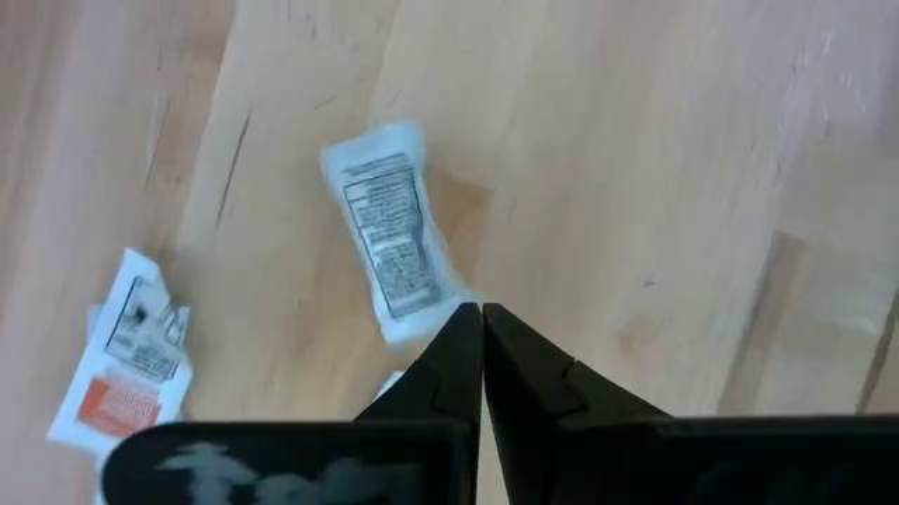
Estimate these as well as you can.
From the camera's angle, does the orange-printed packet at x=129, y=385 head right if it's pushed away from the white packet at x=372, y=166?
no
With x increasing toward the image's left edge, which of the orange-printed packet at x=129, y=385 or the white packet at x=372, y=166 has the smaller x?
the white packet
